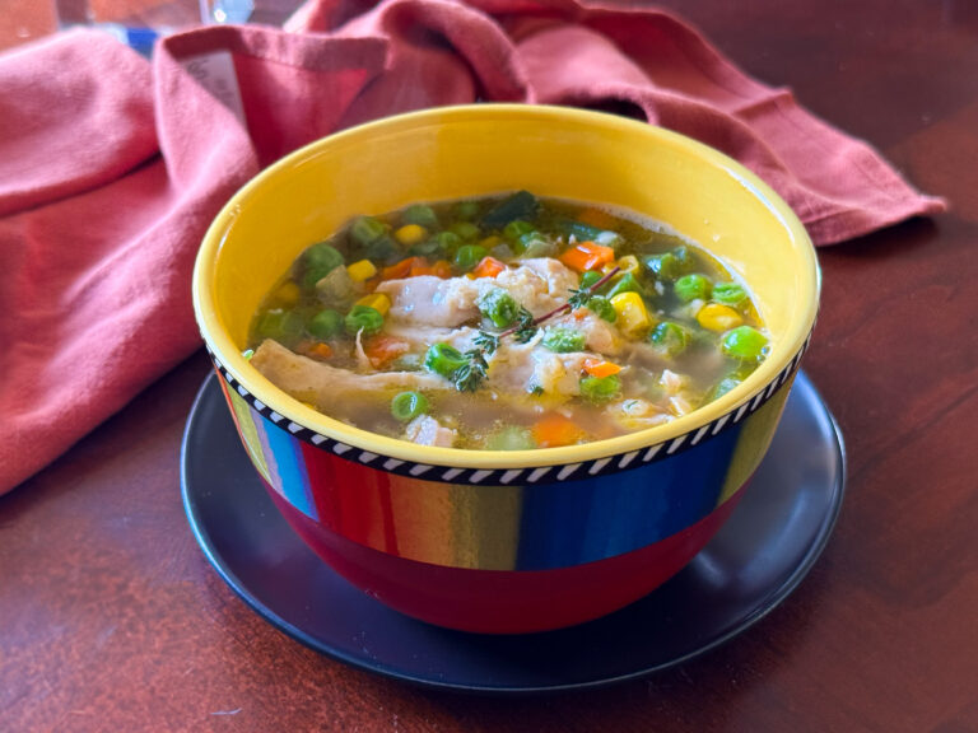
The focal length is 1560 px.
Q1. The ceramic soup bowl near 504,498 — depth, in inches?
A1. 13 in

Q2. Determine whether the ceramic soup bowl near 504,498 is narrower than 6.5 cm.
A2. No

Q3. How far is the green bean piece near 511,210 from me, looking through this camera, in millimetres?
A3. 450 mm

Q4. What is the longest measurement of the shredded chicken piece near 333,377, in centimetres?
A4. 5 cm

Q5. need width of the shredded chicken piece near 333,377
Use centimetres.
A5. 1 cm

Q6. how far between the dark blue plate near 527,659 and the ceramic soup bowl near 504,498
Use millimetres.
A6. 53 mm

